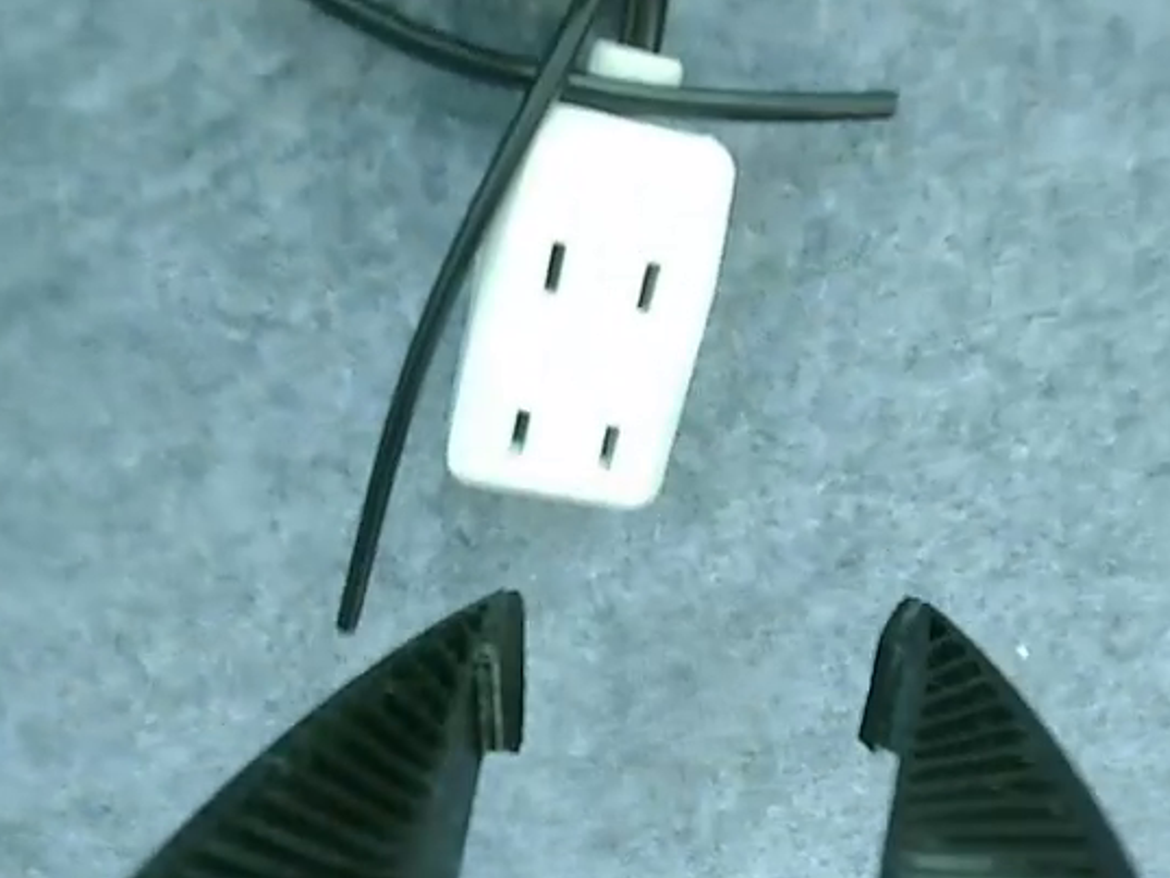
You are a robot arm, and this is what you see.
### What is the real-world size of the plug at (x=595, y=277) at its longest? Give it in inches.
About 2.0 inches, I think.

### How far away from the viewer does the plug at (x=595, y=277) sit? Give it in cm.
Maybe 12.4 centimetres.

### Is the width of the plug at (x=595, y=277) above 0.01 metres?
yes

